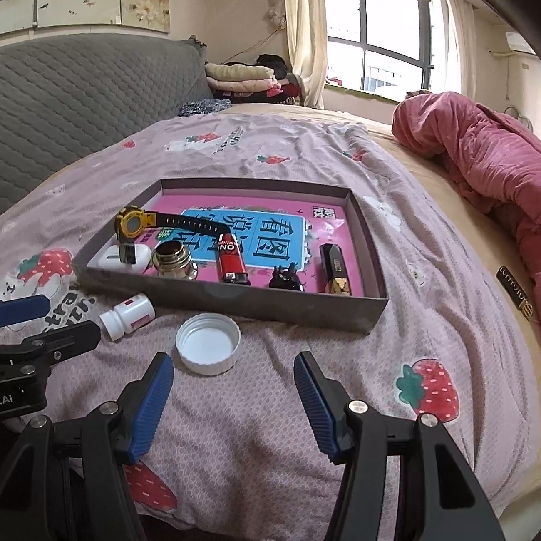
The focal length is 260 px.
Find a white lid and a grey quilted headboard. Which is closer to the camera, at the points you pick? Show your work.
White lid: pixel (208, 338), depth ≈ 19.6 cm
Grey quilted headboard: pixel (109, 96), depth ≈ 69.1 cm
Depths: 19.6 < 69.1
Closer to the camera: white lid
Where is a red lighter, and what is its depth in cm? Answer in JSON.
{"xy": [232, 265], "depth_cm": 23.6}
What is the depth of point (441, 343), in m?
0.177
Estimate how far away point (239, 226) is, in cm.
30.5
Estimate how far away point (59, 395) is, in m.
0.166
